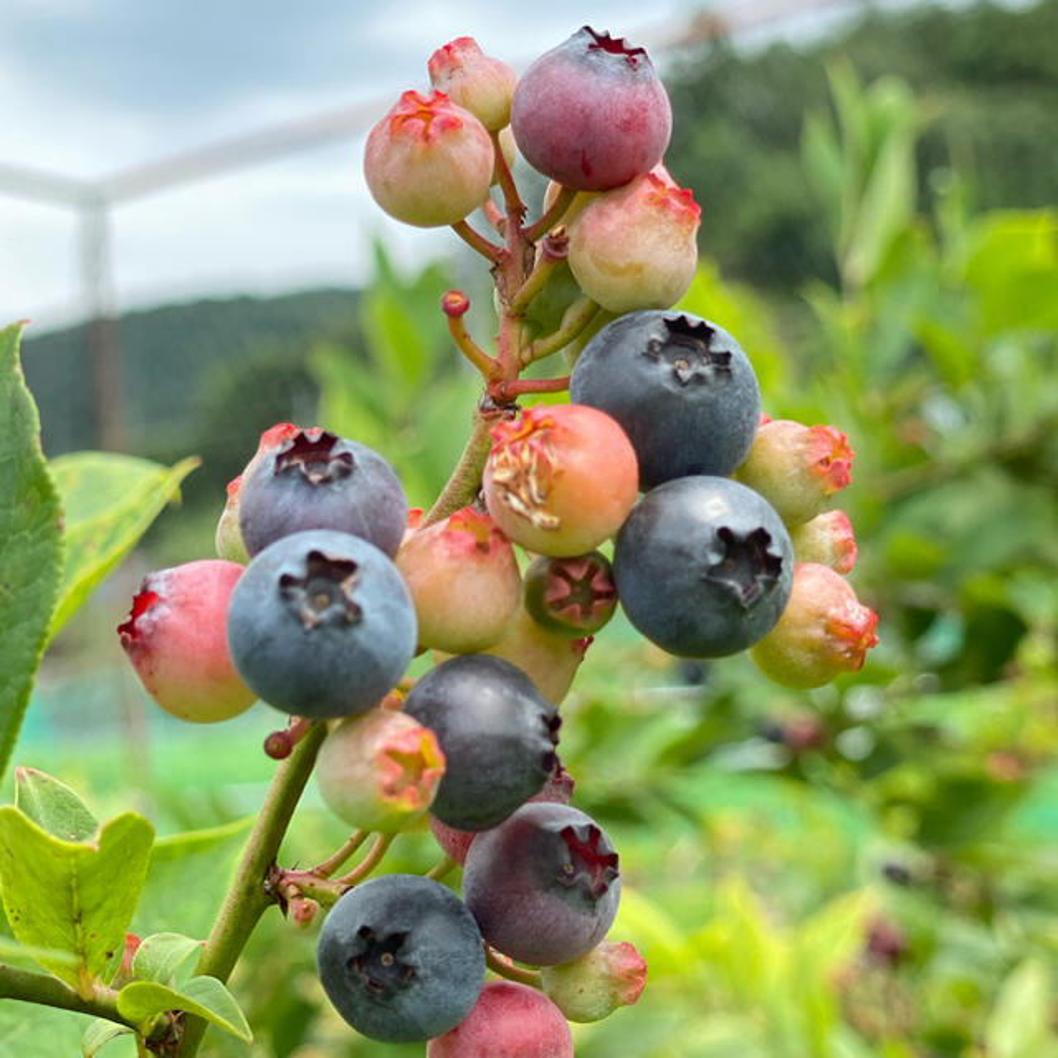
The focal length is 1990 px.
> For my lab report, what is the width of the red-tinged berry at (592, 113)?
0.5 inches
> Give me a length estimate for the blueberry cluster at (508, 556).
3.2 inches
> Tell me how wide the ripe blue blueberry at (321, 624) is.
0.6 inches
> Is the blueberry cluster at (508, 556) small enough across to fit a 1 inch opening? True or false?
false
